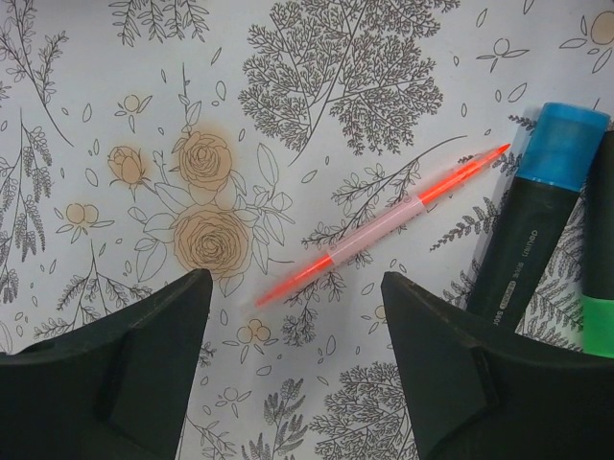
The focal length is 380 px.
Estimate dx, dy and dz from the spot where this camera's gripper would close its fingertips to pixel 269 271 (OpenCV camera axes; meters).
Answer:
(-0.014, 0.001, 0.040)

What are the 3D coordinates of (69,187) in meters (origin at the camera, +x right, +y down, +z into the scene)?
(-0.117, -0.023, 0.190)

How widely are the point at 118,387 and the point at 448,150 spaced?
15.8 cm

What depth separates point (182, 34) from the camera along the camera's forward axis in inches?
6.71

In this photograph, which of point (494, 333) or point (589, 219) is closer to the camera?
point (494, 333)

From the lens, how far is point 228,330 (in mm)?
198

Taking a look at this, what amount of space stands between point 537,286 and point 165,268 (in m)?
0.180

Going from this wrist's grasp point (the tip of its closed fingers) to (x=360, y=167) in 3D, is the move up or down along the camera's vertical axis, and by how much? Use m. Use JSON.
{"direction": "up", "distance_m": 0.049}

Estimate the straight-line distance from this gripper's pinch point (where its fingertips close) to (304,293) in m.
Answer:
0.044

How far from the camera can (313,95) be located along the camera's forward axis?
6.75 inches

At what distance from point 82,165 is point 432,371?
0.183m

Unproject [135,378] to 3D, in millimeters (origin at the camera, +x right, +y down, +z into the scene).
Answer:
(-37, 32, 83)

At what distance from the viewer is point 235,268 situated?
0.627ft

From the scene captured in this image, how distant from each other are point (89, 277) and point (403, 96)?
0.598ft

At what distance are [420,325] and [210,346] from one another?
131 millimetres

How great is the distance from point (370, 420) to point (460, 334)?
0.142 meters

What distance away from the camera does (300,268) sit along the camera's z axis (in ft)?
0.609

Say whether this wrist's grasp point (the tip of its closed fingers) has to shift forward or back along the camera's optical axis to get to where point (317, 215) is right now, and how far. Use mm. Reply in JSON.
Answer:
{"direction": "forward", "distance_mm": 33}

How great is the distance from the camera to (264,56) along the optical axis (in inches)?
6.68

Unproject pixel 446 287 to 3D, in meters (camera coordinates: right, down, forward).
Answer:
(0.072, 0.026, 0.184)

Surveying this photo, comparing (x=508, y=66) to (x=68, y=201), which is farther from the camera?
(x=68, y=201)

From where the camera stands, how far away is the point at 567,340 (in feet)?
0.607

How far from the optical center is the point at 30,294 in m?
0.204

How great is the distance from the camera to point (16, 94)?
0.182 meters

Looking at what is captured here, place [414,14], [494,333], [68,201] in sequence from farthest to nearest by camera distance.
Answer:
[68,201], [414,14], [494,333]

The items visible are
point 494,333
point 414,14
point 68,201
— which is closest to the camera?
point 494,333

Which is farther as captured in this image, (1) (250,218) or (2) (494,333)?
(1) (250,218)
